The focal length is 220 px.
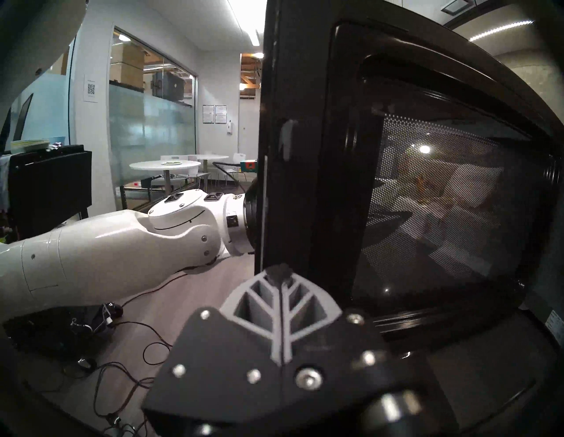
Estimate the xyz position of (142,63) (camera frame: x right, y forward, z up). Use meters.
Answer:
(-2.104, 2.817, 2.312)

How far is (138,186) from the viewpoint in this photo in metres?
3.19

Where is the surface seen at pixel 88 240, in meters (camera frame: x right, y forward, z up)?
(-0.187, 0.184, -0.027)

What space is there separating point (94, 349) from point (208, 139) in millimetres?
4582

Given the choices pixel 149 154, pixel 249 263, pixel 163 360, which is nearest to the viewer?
pixel 163 360

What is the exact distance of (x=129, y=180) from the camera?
2.92m

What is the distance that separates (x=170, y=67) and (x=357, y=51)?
4717 mm

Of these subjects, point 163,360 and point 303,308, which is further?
point 163,360

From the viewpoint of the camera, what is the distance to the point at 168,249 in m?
0.22

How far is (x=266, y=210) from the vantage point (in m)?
0.13

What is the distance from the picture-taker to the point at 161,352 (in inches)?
40.21

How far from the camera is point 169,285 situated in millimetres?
1587

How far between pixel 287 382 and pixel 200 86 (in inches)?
214.41

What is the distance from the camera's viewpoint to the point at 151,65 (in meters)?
3.04

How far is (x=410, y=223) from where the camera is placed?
0.568 ft

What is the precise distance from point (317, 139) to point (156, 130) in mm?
4093

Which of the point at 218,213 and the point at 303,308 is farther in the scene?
the point at 218,213

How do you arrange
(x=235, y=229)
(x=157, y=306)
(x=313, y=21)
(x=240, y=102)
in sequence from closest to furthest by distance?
(x=313, y=21) → (x=235, y=229) → (x=157, y=306) → (x=240, y=102)

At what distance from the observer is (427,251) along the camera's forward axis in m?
0.18

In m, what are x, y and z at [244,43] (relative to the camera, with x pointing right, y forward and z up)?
(-0.676, 3.799, 3.333)

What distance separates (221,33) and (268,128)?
15.466ft

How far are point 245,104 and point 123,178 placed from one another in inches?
125.60

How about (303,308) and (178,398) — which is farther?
(303,308)
